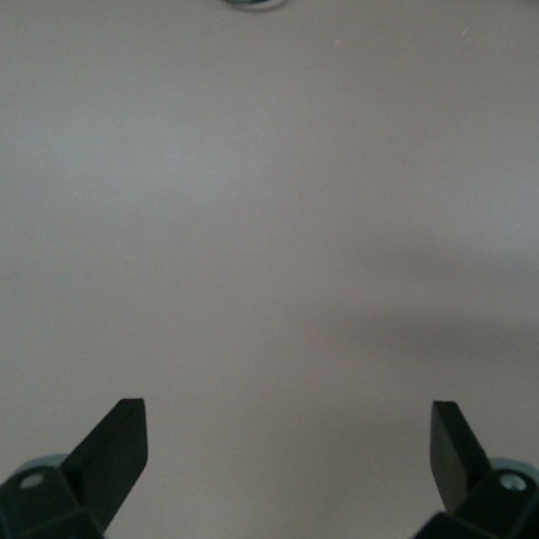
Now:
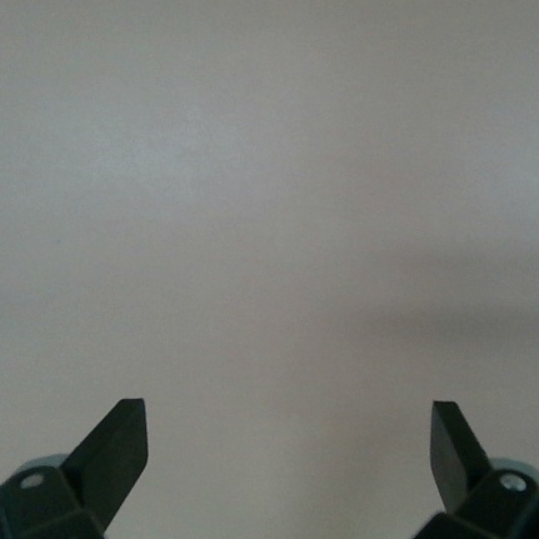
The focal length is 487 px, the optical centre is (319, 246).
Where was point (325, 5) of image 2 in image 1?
[321, 52]
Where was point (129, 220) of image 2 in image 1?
[94, 257]
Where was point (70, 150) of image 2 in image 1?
[37, 177]
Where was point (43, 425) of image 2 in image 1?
out of view
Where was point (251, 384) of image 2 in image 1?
[209, 439]
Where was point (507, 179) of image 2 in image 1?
[492, 249]
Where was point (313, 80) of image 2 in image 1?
[301, 129]
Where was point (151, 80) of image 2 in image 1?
[131, 112]
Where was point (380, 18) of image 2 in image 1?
[377, 71]
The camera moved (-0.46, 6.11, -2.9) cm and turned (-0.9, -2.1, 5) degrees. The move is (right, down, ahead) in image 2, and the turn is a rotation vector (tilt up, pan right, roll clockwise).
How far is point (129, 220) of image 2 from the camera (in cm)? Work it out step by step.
Match in image 1: (94, 257)
Lens distortion: small
With the camera's turn undone = (94, 257) rotated by (0.9, 2.1, -5) degrees = (117, 268)
Disparity in y = 268 - 220 = 48 px
Pixels from centre = 268 - 246 = 22 px
Depth = (focal length * move down - pixels from centre * move ahead) / disparity = (487 * 6.11 - 22 * (-2.9)) / 48 = (2975.57 - (-63.8)) / 48 = 3039.37 / 48 = 63.3 cm
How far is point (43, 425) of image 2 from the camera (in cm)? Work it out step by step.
Match in image 1: out of view, so can't triangulate
Depth by eye ~ 66.8 cm
